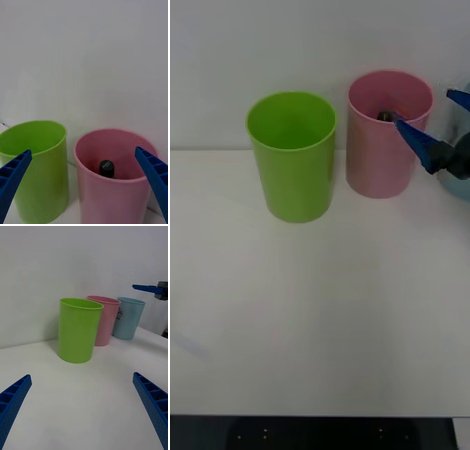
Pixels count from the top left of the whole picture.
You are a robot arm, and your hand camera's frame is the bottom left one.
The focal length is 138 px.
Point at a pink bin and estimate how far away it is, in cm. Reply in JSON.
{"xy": [105, 321], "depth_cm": 58.2}
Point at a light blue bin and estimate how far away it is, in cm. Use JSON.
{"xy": [127, 318], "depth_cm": 69.3}
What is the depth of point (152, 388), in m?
0.129
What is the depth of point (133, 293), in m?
0.857
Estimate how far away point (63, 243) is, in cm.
49.5
